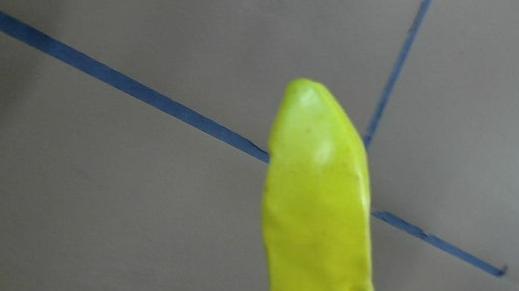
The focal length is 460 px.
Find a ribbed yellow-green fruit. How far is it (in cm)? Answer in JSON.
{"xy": [317, 198], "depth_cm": 14.2}
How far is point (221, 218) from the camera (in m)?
0.352
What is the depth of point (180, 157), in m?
0.327
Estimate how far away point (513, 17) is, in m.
0.517
